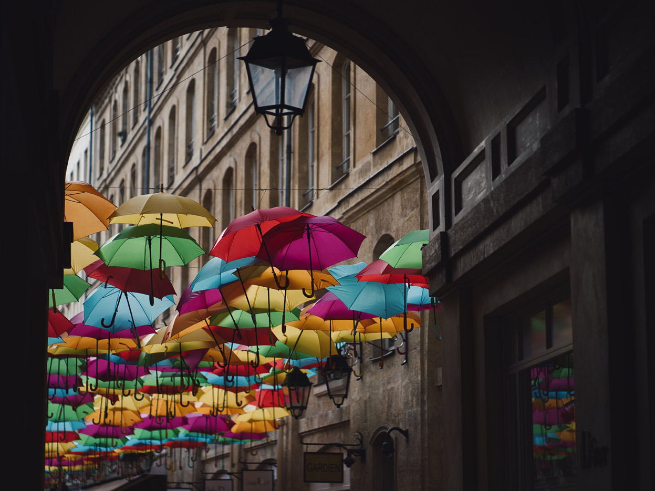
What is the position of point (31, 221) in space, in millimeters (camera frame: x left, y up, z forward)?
(1753, 140, 5585)

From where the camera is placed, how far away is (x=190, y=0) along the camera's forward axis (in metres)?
8.40

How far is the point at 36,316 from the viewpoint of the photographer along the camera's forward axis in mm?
7223

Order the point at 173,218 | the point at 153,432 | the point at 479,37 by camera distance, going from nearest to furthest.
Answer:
the point at 479,37, the point at 173,218, the point at 153,432

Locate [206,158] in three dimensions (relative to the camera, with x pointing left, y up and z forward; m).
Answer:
(4.16, 2.99, 32.51)

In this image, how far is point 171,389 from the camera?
2029cm

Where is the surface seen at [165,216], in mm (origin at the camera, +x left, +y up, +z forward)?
(1997, 363, 11645)

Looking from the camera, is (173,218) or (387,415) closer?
(173,218)

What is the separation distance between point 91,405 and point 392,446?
34.8 feet

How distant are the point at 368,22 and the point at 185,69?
27152 mm

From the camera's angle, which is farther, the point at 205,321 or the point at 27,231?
the point at 205,321

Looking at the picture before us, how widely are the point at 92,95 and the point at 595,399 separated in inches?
190

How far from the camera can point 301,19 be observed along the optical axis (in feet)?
29.3

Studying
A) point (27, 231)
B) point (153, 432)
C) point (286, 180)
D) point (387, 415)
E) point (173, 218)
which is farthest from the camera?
point (153, 432)

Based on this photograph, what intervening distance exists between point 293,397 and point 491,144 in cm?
1040

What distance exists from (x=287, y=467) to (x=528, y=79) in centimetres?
1870

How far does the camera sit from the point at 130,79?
43987 millimetres

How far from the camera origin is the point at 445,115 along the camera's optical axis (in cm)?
904

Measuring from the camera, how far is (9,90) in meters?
3.98

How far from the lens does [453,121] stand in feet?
29.7

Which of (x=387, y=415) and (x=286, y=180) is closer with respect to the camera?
(x=387, y=415)

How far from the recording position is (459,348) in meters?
8.52

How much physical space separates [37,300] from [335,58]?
14758mm
